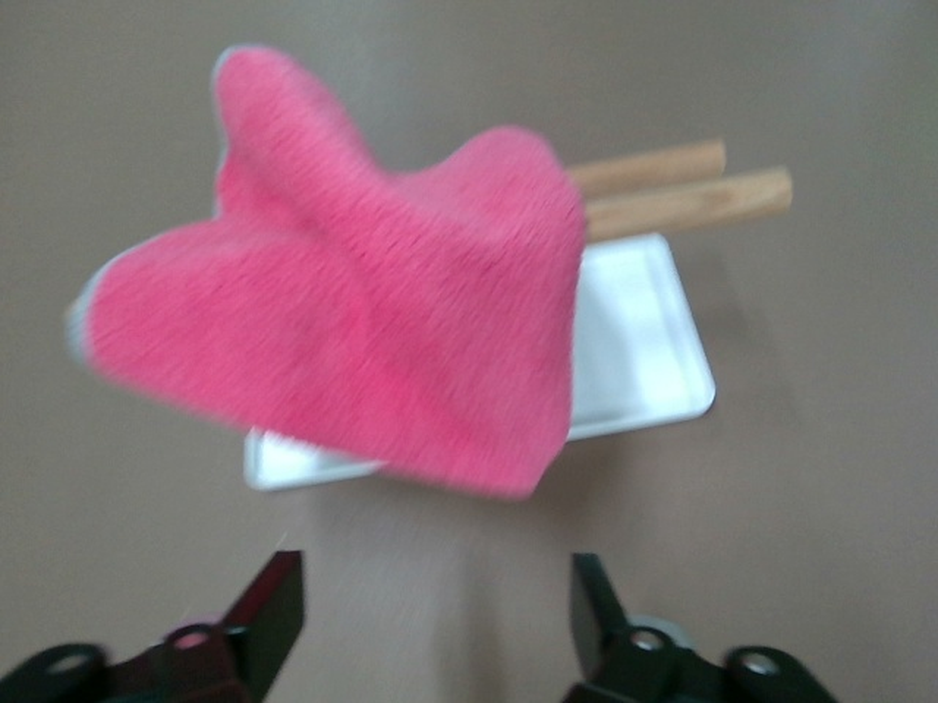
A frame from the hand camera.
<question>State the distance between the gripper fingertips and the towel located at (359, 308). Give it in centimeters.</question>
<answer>8.0 centimetres</answer>
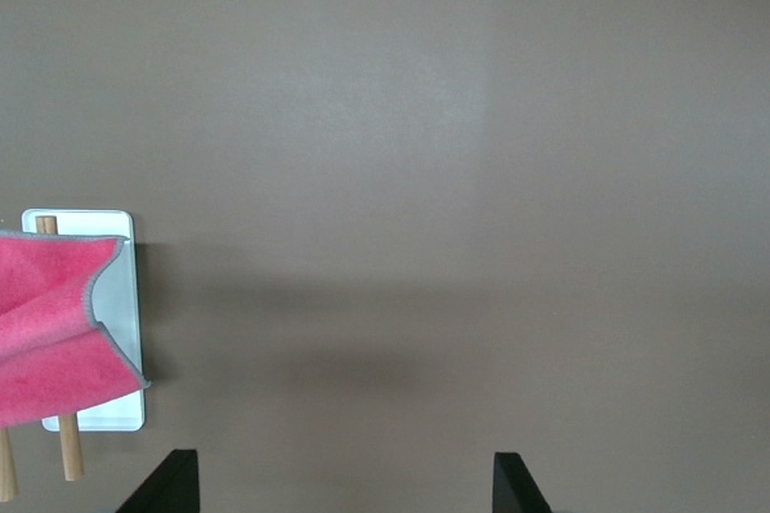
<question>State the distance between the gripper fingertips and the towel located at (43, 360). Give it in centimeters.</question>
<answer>37.1 centimetres</answer>
